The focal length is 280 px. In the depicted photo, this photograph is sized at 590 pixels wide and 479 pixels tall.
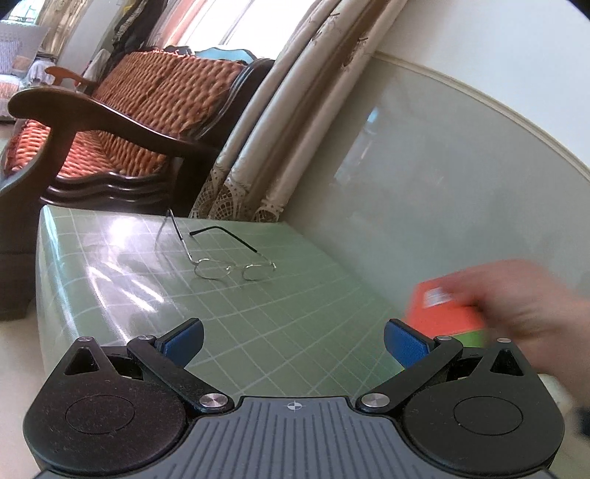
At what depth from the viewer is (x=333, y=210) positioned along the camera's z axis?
0.66m

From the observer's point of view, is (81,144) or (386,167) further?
(81,144)

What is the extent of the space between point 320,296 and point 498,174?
47.2 cm

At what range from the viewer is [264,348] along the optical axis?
0.25m

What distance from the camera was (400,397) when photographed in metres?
0.06

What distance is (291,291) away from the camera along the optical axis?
1.257 ft

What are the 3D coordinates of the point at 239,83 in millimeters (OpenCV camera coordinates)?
(-153, -474, 649)

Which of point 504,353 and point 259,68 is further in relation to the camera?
point 259,68

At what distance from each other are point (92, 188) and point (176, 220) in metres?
0.36

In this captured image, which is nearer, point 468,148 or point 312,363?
point 312,363

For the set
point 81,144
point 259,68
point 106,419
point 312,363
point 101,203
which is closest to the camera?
point 106,419

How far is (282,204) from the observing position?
2.218 ft

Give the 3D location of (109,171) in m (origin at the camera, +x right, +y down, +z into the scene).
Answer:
(-0.467, -0.209, 0.558)

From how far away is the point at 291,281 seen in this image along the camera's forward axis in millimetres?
410

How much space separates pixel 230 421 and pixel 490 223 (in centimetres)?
61.3

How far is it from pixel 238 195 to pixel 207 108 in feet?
0.97

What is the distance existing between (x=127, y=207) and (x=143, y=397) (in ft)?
2.23

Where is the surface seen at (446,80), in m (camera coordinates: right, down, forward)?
(0.374, -0.429, 0.502)

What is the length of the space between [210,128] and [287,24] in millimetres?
651

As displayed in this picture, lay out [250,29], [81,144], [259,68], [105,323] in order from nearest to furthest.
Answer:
[105,323] → [259,68] → [81,144] → [250,29]

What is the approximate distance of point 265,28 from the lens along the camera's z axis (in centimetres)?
89.4

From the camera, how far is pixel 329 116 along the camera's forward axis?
23.45 inches

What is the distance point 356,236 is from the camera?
0.63m
